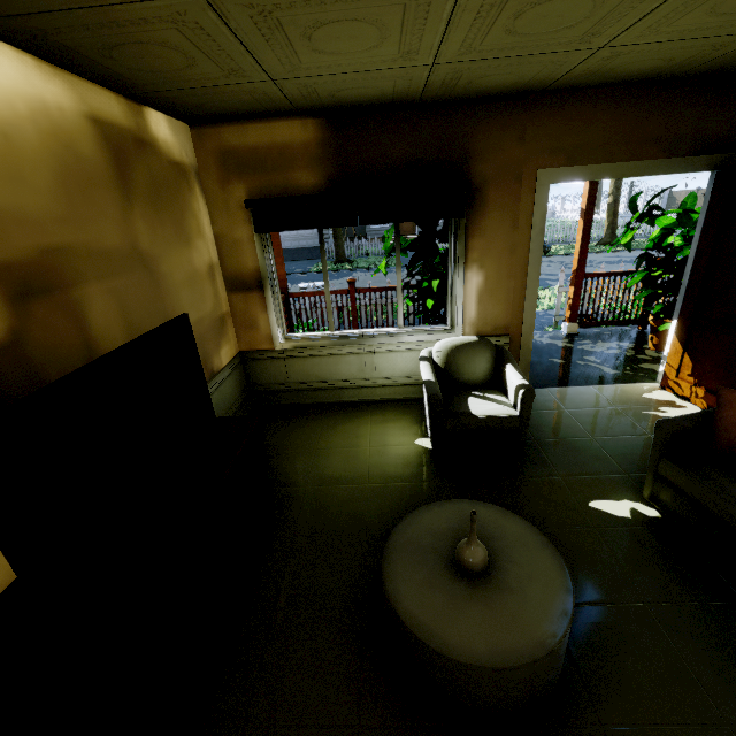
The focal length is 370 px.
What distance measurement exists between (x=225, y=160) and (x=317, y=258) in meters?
19.8

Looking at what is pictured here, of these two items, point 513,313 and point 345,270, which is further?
point 345,270

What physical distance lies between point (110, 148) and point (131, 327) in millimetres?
1082

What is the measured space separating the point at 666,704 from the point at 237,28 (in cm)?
348

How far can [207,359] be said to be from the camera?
330 cm

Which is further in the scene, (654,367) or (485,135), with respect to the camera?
(654,367)

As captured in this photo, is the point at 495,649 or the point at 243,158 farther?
the point at 243,158

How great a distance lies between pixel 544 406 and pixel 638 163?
233 cm

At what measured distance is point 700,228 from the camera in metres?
3.49

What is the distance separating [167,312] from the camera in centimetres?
273

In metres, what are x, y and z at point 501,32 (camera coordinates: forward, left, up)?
(1.90, -0.69, 1.73)

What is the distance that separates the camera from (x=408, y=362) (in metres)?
4.01

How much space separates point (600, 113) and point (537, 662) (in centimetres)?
390

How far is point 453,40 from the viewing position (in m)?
1.95

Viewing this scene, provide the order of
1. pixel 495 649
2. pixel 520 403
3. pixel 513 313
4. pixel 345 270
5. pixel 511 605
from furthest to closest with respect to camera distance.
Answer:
pixel 345 270, pixel 513 313, pixel 520 403, pixel 511 605, pixel 495 649

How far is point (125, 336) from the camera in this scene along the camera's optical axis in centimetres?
228

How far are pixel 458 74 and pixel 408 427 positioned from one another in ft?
9.30

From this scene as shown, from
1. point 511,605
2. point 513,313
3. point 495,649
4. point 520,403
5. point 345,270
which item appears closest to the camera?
point 495,649

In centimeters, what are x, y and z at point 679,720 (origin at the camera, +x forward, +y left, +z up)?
(151, -128, -145)

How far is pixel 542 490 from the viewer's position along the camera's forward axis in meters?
2.75

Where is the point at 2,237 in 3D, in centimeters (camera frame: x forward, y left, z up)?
(157, 156, 56)

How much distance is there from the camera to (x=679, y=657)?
171 centimetres

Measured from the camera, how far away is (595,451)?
10.2 feet
